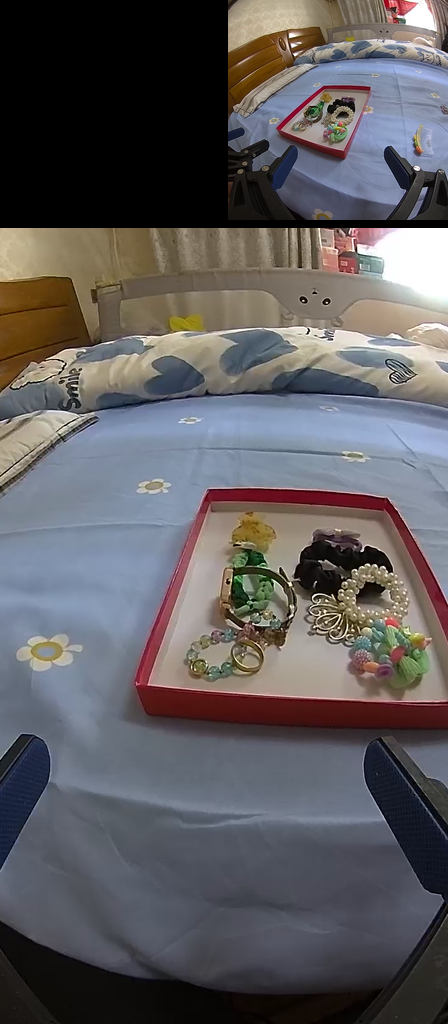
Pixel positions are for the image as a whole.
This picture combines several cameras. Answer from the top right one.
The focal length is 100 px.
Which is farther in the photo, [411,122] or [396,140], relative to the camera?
[411,122]

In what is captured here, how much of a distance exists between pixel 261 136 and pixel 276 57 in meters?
1.02

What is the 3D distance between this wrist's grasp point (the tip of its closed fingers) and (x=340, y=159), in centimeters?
8.1

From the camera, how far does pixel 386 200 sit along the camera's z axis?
0.10 meters

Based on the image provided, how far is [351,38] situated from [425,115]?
169.8cm

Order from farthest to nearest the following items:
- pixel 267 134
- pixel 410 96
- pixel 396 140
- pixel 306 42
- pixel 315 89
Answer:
pixel 306 42 > pixel 315 89 > pixel 410 96 > pixel 267 134 > pixel 396 140

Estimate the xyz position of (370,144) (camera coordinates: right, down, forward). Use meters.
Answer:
(0.070, 0.073, 0.208)

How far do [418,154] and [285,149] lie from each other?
0.31 meters

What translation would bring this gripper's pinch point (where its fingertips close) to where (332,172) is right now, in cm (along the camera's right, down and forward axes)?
(-1.4, 7.0, 4.0)

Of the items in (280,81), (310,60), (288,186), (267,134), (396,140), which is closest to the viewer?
(288,186)

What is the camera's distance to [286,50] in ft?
3.27

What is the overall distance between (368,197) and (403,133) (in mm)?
166

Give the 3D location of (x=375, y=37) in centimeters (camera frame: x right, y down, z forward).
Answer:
(56.4, -112.6, 125.7)

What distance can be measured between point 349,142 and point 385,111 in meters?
0.16

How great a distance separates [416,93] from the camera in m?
0.33

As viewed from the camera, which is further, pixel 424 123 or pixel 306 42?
pixel 306 42

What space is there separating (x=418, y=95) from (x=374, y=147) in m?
0.30

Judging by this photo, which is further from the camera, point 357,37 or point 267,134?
point 357,37

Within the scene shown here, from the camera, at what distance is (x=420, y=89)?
0.34 m

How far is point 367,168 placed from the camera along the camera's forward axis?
163mm

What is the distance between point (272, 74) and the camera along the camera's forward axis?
90.3 centimetres

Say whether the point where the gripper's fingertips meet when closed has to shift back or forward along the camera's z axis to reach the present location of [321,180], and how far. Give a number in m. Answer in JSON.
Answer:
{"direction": "forward", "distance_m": 0.027}

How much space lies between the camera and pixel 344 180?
15.0 centimetres

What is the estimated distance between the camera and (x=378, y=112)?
0.959 ft

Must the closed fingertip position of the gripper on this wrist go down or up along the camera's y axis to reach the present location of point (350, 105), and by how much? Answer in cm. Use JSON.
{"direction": "up", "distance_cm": 5.8}

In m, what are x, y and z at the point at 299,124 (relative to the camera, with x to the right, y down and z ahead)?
(-0.118, 0.044, 0.299)

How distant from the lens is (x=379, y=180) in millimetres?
137
